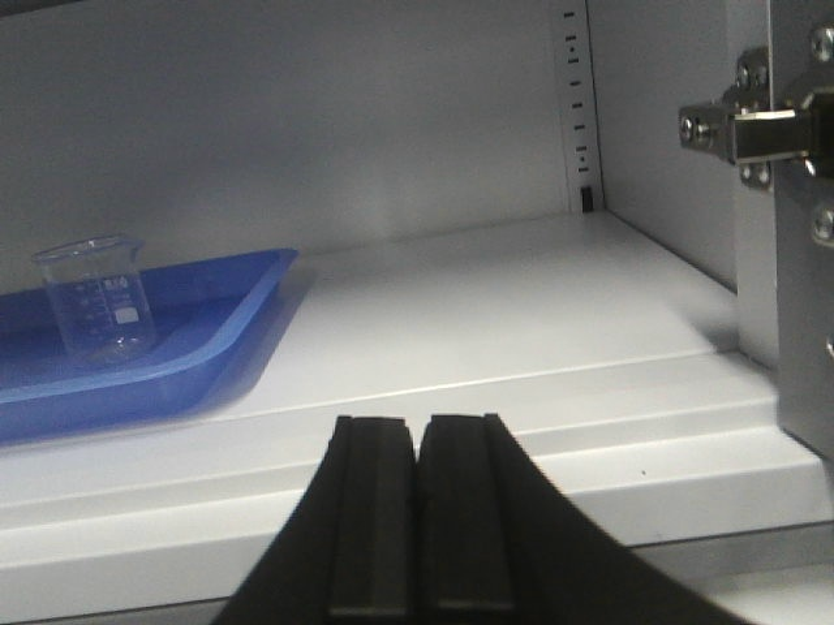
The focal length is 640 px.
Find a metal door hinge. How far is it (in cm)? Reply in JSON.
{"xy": [736, 129], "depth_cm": 19.3}
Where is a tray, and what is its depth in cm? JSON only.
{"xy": [218, 309], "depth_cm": 48.9}
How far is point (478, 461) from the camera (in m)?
0.096
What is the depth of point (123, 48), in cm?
59.7
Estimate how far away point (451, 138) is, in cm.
61.6
